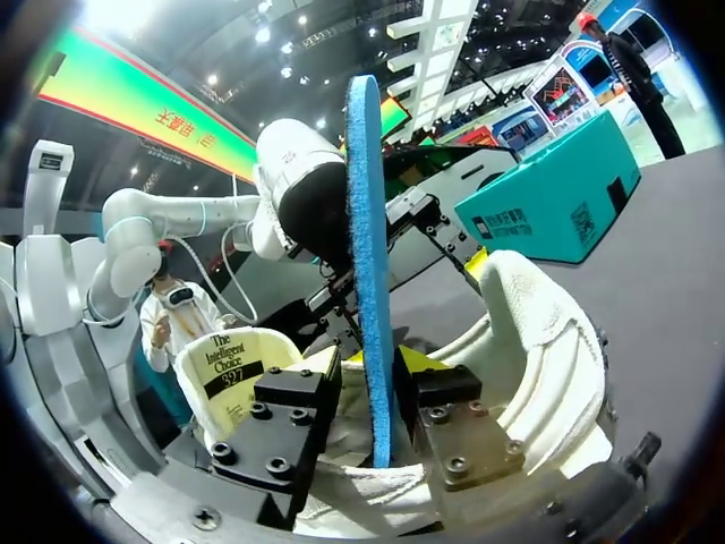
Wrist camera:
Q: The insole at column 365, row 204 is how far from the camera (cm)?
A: 7.3 cm
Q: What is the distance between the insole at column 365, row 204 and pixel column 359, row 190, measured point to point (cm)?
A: 0.5 cm
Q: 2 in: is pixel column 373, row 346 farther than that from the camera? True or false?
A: True
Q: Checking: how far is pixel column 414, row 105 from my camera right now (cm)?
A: 619.3 cm
